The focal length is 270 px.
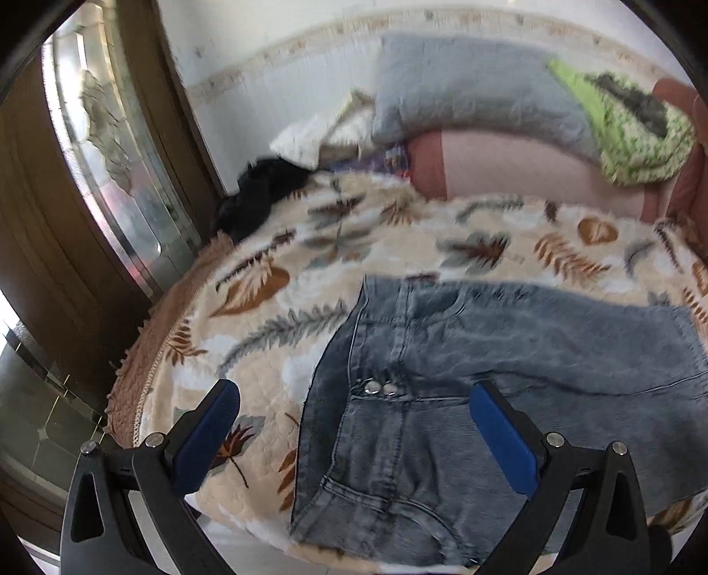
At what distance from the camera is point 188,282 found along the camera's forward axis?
0.540 meters

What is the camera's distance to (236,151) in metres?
1.012

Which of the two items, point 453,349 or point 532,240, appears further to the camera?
point 532,240

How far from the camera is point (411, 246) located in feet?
1.575

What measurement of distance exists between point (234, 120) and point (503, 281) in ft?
3.871

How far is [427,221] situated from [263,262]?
33.9cm

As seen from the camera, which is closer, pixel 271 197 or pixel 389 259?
pixel 389 259

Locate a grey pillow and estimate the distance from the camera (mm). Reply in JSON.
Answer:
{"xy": [465, 93], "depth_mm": 446}

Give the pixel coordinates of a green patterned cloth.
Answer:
(637, 128)

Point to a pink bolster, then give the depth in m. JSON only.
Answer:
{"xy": [531, 168], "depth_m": 0.498}

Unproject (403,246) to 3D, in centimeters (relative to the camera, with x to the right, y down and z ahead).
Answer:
(9.3, -10.6, 48.3)

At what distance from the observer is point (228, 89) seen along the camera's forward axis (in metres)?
0.777

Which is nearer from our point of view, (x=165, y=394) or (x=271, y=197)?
(x=165, y=394)

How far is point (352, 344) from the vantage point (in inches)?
12.85

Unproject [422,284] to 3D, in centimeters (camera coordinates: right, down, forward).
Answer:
(10.2, -3.0, 38.9)

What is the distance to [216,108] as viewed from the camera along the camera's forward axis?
2.792 feet

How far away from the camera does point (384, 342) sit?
0.320 m

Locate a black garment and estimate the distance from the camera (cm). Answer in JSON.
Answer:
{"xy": [261, 195], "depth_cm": 65.8}

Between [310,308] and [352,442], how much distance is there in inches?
8.76

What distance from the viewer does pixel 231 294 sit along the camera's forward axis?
0.470 metres

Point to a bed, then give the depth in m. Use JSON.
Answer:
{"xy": [275, 310], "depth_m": 0.419}

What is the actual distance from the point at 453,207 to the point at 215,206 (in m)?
1.010
